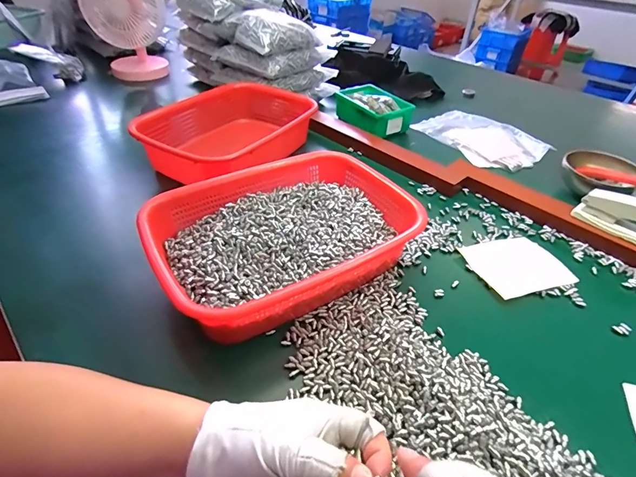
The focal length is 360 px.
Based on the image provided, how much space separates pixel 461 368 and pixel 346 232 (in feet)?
0.609

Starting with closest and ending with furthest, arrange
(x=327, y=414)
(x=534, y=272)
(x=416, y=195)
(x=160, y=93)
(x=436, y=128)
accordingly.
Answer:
1. (x=327, y=414)
2. (x=534, y=272)
3. (x=416, y=195)
4. (x=436, y=128)
5. (x=160, y=93)

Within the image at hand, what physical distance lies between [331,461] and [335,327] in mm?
169

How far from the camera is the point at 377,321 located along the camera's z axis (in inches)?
14.61

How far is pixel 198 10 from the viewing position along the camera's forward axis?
776mm

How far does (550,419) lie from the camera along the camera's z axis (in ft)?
1.009

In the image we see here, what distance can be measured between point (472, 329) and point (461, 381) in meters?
0.070

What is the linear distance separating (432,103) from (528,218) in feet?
1.559

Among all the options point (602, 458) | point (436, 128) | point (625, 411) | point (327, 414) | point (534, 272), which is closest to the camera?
point (327, 414)

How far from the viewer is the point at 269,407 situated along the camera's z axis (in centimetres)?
24.1

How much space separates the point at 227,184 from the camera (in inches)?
17.83

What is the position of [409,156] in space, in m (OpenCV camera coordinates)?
(0.165, -0.148, 0.652)

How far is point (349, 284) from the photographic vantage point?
0.391 meters

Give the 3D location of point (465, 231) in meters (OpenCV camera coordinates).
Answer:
(0.204, -0.009, 0.499)

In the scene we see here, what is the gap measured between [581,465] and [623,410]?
7.9 cm

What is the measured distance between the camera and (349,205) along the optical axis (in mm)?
458

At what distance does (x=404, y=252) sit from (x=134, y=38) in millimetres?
931

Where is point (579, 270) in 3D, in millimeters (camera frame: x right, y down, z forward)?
(326, 40, 451)

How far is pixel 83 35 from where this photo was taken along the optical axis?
104.1cm

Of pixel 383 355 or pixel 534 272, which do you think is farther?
pixel 534 272

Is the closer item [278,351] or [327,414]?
[327,414]

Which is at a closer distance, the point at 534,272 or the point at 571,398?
the point at 571,398

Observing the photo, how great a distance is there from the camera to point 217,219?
43.2cm
